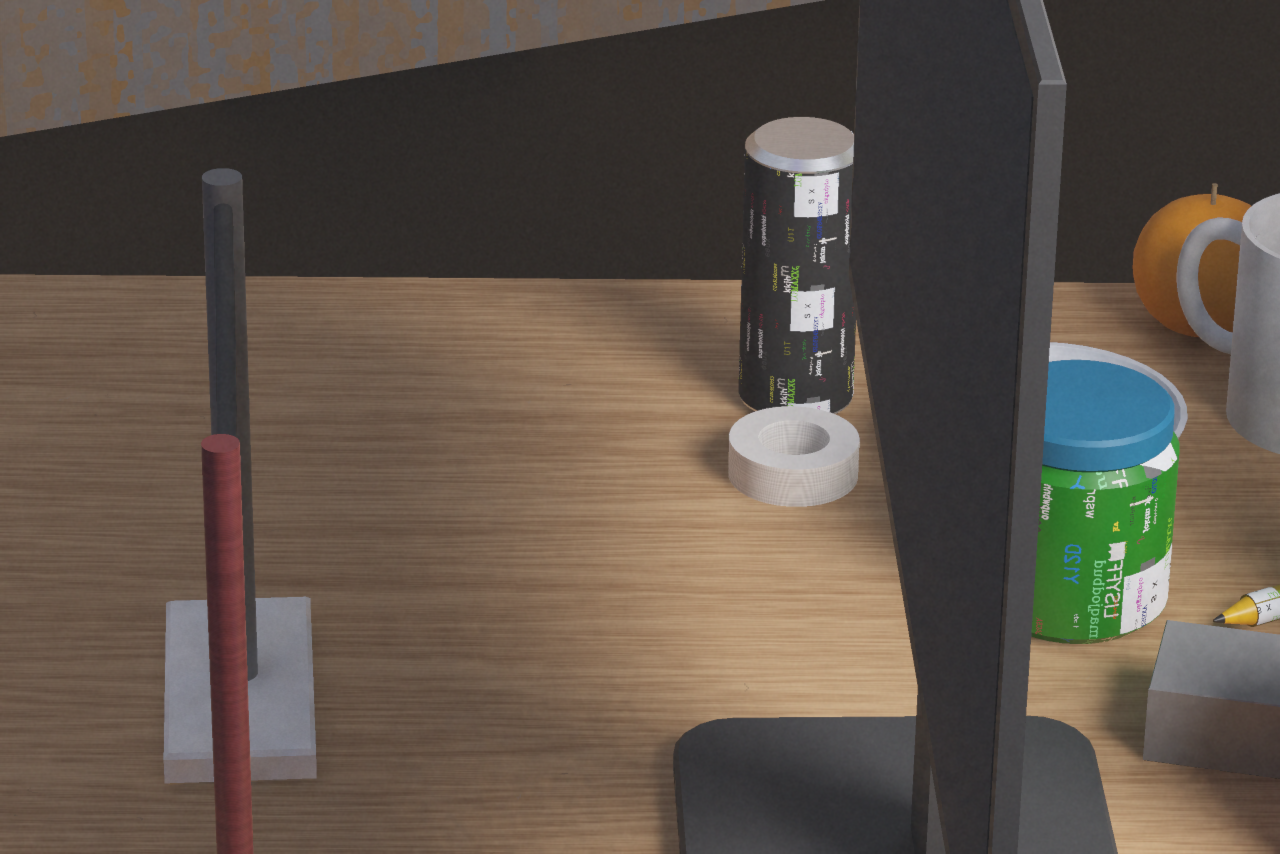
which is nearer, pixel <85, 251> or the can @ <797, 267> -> the can @ <797, 267>
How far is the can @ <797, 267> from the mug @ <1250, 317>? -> 21 cm
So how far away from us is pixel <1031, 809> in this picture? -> 179 cm
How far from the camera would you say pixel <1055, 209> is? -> 131 cm
